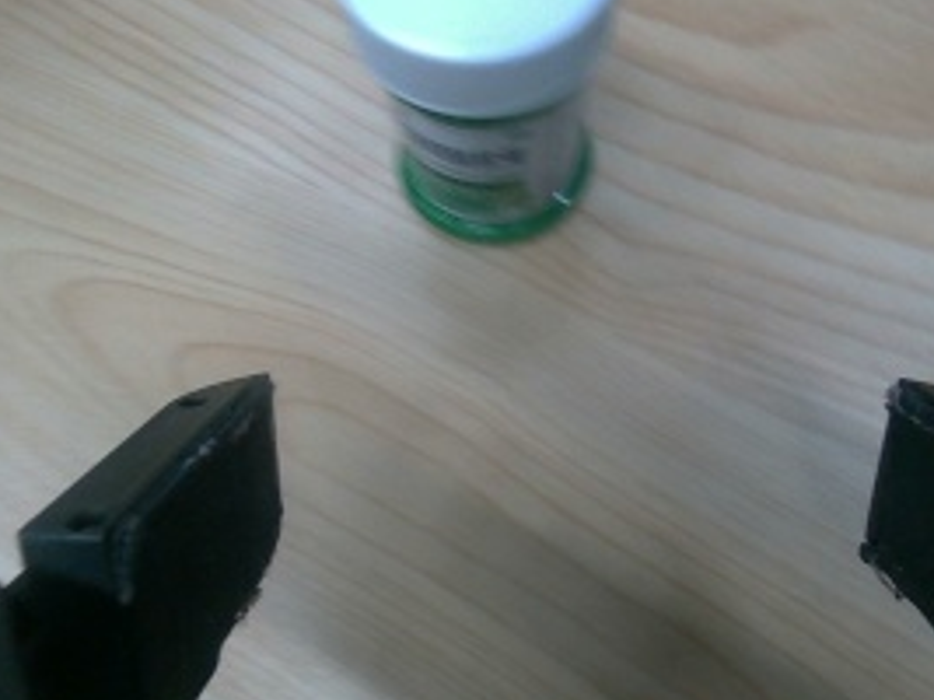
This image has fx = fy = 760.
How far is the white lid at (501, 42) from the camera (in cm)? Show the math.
Real span ≈ 3.4 cm
Edges: (358, 42), (603, 42)
Span in pixels = 603 − 358 = 245 px
Distance = focal length × real span ÷ span in pixels = 760 × 3.4 ÷ 245 = 10.5 cm
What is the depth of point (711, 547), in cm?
13.3
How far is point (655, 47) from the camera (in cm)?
16.4
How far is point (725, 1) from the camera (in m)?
0.166
